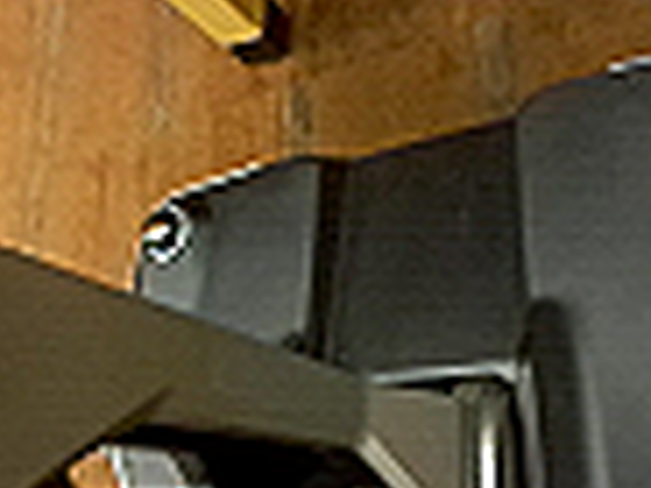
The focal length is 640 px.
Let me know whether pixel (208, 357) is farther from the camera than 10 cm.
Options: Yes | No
Yes
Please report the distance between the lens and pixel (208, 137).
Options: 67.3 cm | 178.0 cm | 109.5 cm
109.5 cm
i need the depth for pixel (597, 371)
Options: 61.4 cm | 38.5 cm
38.5 cm
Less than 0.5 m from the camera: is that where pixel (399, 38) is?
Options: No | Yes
No
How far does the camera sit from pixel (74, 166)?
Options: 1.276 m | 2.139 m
1.276 m
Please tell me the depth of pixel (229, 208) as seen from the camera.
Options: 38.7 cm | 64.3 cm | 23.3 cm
64.3 cm
